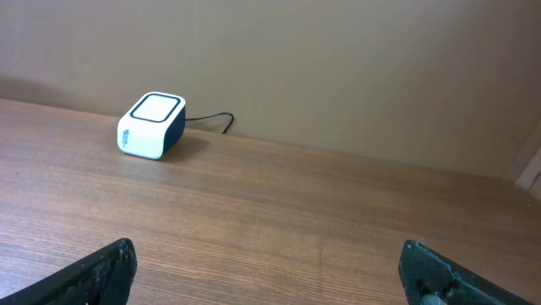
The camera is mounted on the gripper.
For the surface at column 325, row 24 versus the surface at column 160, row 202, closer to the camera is the surface at column 160, row 202.
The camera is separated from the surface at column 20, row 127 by 527 mm.
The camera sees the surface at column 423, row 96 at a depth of 578 mm.
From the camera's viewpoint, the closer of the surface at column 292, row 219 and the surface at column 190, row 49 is the surface at column 292, row 219.
